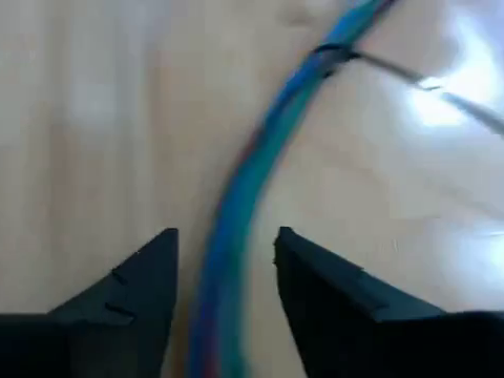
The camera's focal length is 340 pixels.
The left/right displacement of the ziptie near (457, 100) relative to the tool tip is 10.9 cm right.
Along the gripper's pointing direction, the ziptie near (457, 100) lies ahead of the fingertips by 6.9 cm.
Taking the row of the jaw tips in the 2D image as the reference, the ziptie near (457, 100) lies above it.
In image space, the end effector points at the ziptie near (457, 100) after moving up.
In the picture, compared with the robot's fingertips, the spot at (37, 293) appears lower.
